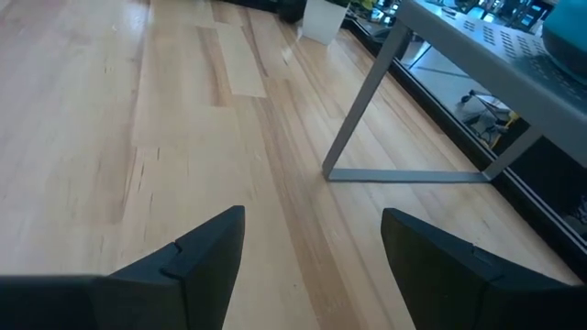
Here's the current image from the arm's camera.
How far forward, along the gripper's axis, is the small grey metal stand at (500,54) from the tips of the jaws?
Roughly 4.6 cm

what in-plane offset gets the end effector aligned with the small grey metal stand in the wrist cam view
8.2 cm to the right / 5.6 cm up

